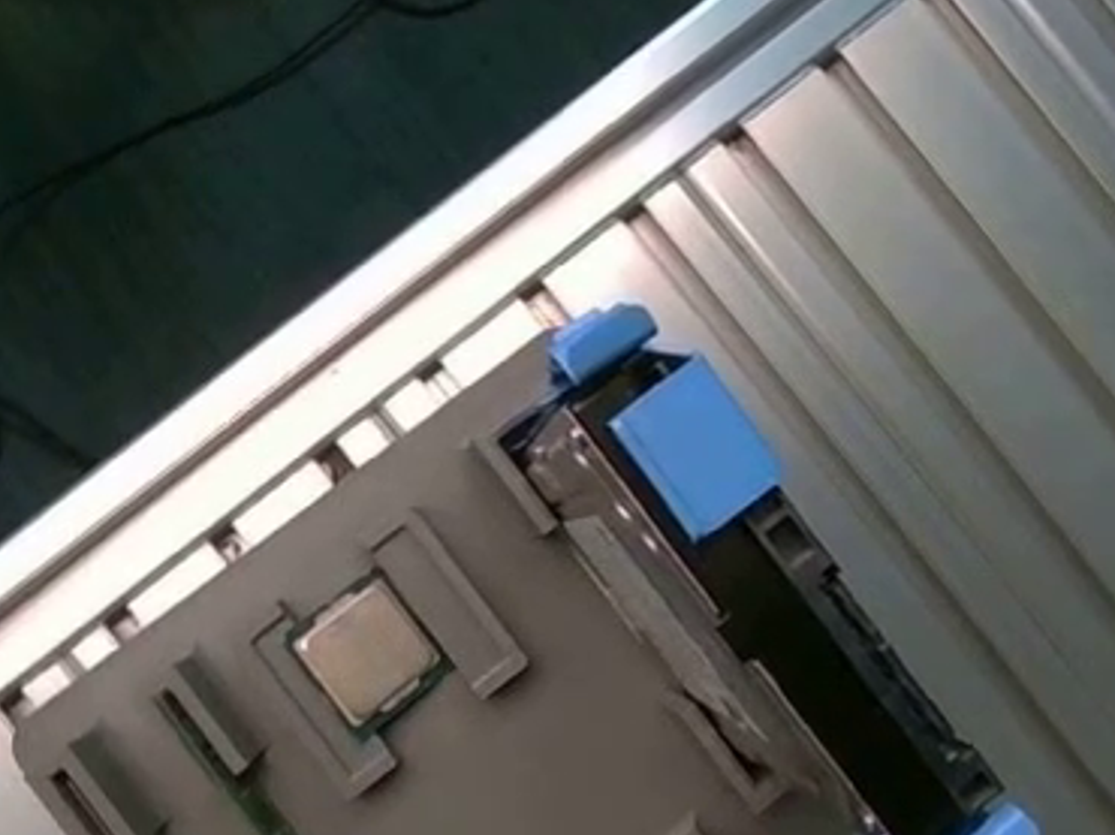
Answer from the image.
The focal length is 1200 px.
Does the processor chip measure wider than 2 in across? Answer yes or no. no
Looking at this photo, what's the depth of the processor chip (inches)? It's 13.5 in away.
